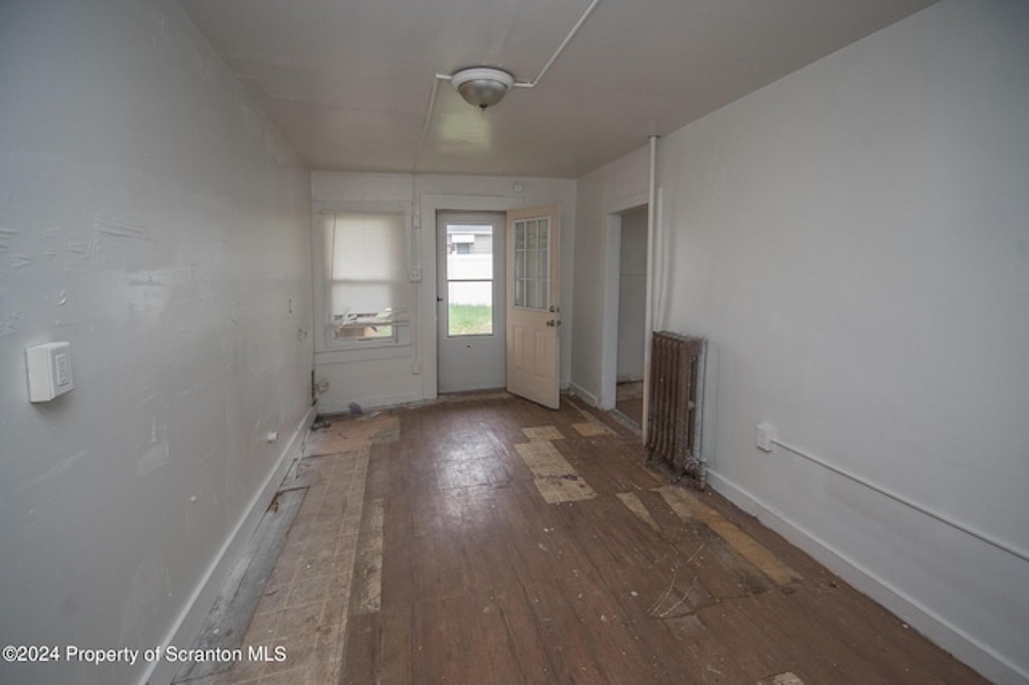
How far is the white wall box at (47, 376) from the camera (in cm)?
106.2
